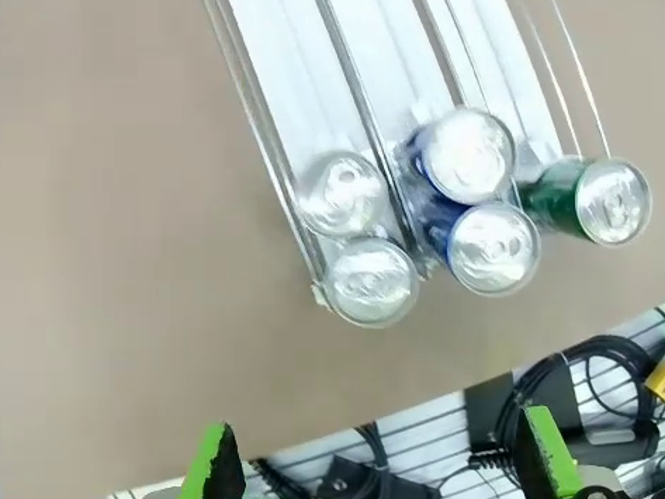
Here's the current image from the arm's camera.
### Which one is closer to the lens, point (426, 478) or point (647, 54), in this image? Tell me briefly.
Point (647, 54) is the nearer one.

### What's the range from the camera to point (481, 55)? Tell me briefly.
Around 15.0 in.

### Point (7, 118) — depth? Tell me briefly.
It's roughly 16.0 in from the lens.

